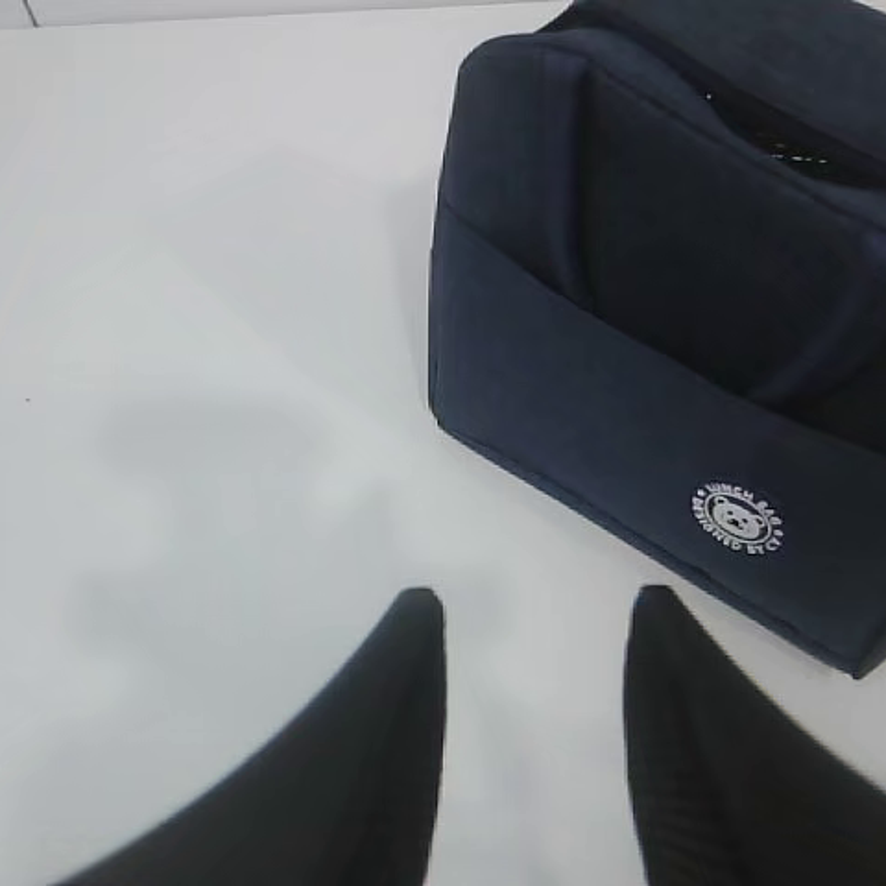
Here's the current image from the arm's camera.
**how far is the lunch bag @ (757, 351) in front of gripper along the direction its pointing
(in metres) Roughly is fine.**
0.08 m

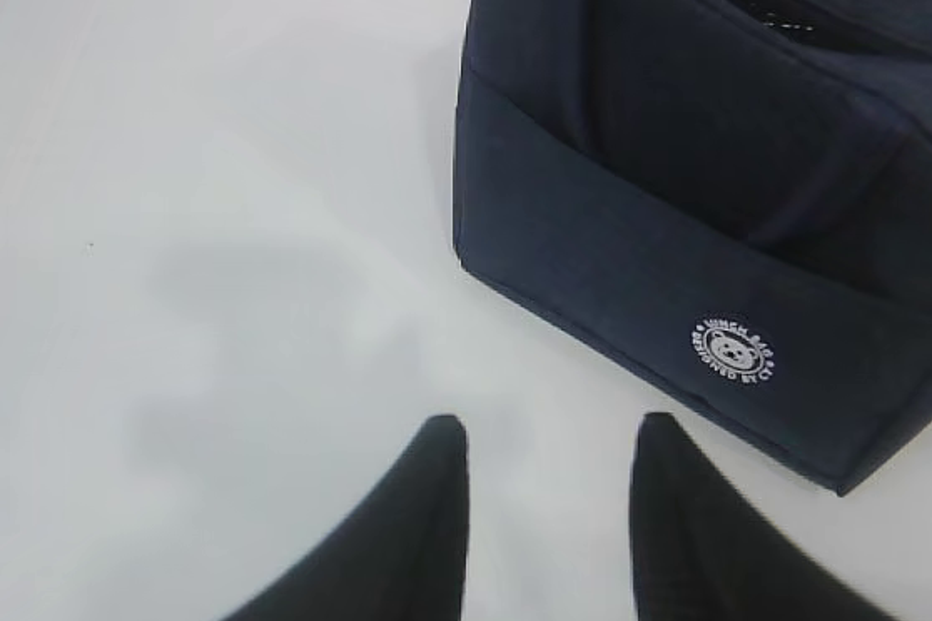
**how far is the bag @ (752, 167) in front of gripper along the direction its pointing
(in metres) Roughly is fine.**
0.07 m

